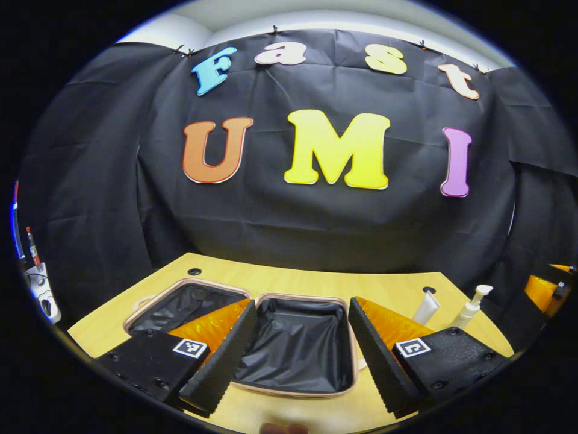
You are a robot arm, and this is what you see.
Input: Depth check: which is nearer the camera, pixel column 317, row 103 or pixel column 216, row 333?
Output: pixel column 216, row 333
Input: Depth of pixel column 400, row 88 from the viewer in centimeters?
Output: 45 cm
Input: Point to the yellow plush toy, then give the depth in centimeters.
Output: I can't answer that: there isn't a yellow plush toy in the photo.
